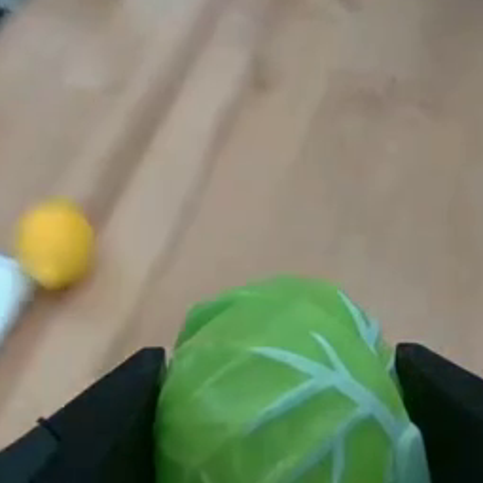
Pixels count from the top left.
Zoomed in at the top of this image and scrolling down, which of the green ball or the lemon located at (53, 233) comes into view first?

The lemon.

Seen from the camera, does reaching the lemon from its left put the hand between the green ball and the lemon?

No.

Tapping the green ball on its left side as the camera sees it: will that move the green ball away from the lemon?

Yes.

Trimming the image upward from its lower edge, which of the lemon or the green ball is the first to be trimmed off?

The green ball.

